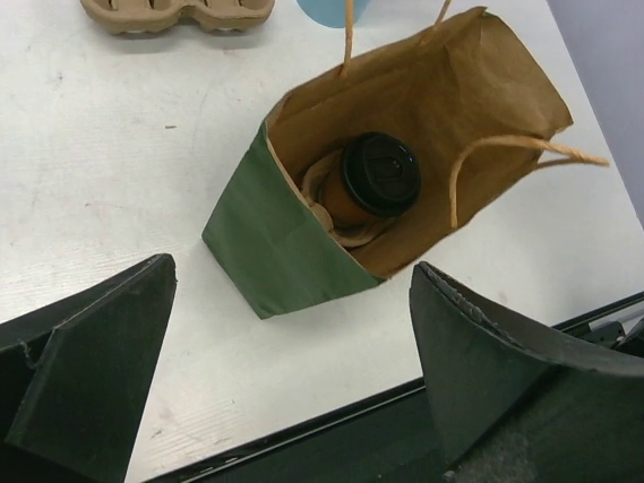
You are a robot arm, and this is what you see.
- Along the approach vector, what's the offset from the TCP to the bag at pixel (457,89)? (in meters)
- Around 0.238 metres forward.
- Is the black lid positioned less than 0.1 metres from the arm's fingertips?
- Nope
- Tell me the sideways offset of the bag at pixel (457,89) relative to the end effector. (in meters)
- Close to 0.129 metres to the right.
